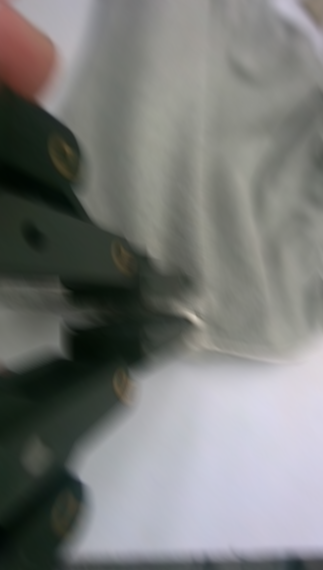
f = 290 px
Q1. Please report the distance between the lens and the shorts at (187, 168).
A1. 16.4 centimeters

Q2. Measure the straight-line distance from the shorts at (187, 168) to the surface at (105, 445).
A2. 15.3 centimeters

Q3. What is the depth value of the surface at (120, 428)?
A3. 15.1 centimeters

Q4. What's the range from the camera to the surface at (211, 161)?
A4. 20.2 centimeters

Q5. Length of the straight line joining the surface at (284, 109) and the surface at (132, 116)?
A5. 16.2 centimeters

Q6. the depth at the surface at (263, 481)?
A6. 19.4 centimeters

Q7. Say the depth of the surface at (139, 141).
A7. 15.2 centimeters

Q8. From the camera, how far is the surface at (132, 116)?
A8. 15.5 centimeters

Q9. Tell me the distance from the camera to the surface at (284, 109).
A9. 24.6 centimeters

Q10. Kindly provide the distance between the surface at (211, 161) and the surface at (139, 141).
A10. 6.9 centimeters

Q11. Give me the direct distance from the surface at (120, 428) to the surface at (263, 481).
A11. 11.5 centimeters

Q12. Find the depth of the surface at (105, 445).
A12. 14.5 centimeters

